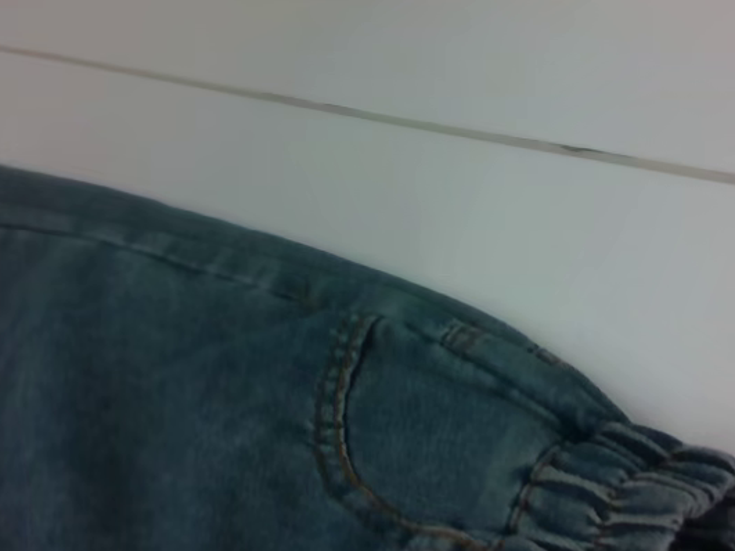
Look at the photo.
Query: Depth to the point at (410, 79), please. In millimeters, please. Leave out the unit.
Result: 371
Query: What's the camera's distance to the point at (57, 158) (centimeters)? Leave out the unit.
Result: 40.1
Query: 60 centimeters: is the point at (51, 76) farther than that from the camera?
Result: no
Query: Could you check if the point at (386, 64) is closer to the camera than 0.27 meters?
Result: no
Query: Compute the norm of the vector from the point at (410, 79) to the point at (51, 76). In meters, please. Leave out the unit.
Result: 0.194
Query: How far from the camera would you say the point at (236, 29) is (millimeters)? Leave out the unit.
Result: 422
